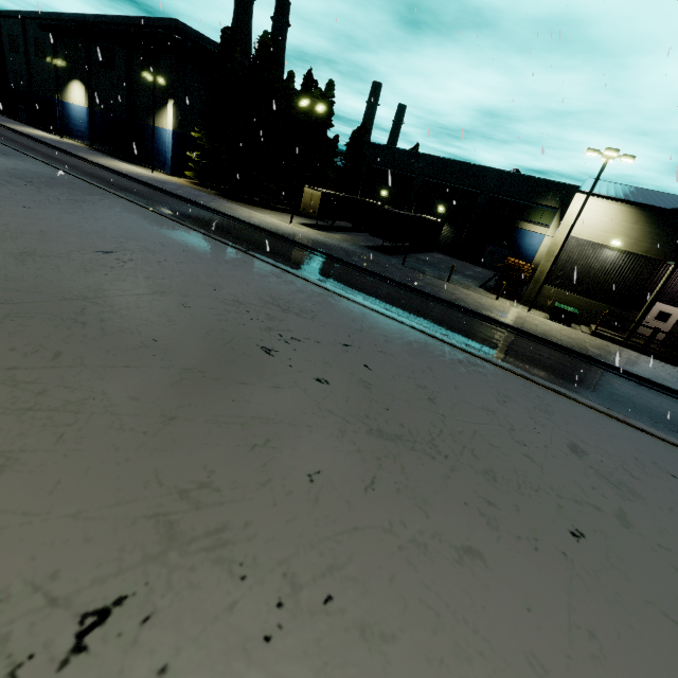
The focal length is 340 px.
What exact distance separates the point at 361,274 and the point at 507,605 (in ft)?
70.1

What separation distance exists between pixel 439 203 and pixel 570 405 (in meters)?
44.2

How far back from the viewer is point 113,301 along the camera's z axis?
3.45 ft

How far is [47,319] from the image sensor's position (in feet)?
2.88

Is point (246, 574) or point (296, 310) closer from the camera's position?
point (246, 574)

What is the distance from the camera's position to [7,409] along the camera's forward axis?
1.97 feet

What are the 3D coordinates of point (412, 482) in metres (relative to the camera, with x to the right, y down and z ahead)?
(0.15, 0.29, 0.69)

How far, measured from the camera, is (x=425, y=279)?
2391cm

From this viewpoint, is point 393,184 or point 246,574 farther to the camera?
point 393,184

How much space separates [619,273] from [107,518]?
2872 centimetres

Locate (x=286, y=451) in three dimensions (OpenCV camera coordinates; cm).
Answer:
(-10, 22, 68)

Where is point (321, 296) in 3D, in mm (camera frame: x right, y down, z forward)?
(-83, -204, 1608)

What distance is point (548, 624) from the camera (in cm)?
50

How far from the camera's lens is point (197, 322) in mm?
1064

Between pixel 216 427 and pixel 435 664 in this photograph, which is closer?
pixel 435 664

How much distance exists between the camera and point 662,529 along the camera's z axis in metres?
0.75

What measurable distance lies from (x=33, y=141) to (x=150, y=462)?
5965 cm

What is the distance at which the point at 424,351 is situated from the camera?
1318 millimetres

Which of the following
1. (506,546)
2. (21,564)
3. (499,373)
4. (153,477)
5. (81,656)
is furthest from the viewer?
(499,373)

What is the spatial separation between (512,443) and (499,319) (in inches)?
779

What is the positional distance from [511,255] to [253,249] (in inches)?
1197

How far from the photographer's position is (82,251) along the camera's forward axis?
4.44 feet

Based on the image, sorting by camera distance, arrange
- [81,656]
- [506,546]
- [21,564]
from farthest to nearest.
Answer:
[506,546], [21,564], [81,656]
